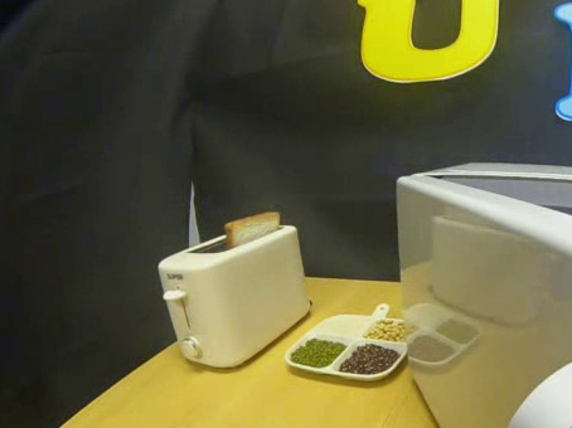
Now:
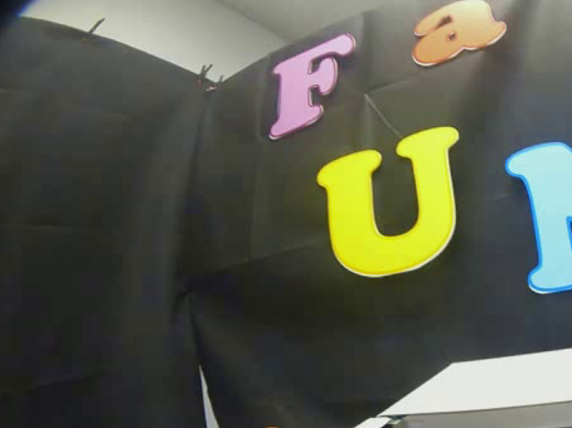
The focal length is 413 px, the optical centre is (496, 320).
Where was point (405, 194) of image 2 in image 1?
[447, 18]
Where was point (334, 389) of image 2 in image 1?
[330, 188]
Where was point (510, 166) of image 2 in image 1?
[560, 12]
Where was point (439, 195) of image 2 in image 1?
[483, 22]
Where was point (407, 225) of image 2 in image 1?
[444, 43]
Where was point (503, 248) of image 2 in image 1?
[536, 76]
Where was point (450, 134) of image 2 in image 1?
out of view
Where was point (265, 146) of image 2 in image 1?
out of view
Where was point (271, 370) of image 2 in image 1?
[271, 181]
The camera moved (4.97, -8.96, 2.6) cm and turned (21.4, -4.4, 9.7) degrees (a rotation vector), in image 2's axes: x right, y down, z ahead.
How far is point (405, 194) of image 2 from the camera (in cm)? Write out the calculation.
In image 1: (447, 18)
Lens distortion: too large to triangulate
Depth ≈ 74.1 cm
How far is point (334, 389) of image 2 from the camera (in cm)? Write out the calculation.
In image 1: (330, 188)
Lens distortion: too large to triangulate
Depth ≈ 78.4 cm
